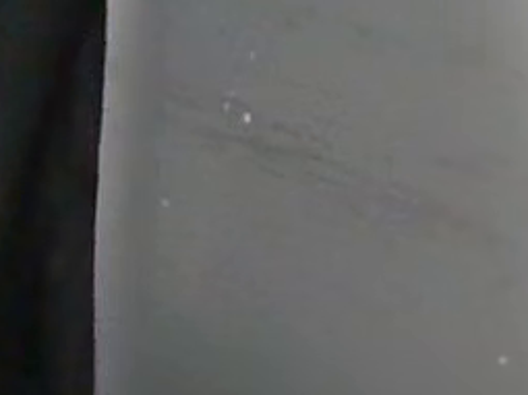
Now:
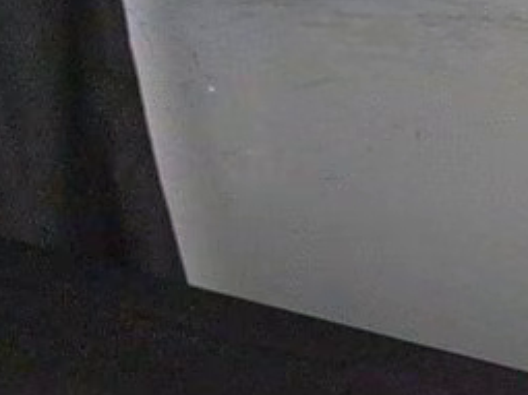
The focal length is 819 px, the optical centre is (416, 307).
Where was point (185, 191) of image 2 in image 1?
[112, 289]
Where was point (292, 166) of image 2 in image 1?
[226, 295]
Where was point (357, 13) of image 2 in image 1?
[323, 177]
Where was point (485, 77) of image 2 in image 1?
[428, 266]
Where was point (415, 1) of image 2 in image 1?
[379, 182]
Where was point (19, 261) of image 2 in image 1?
out of view
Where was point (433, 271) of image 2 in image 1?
out of view
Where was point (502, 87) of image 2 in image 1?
[441, 279]
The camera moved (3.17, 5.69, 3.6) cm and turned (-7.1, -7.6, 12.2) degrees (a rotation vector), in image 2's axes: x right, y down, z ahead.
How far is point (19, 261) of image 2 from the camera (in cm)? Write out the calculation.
Match in image 1: out of view, so can't triangulate
Depth ~ 59.3 cm
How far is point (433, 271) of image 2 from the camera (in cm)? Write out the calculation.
Match in image 1: out of view, so can't triangulate
Depth ~ 80.8 cm
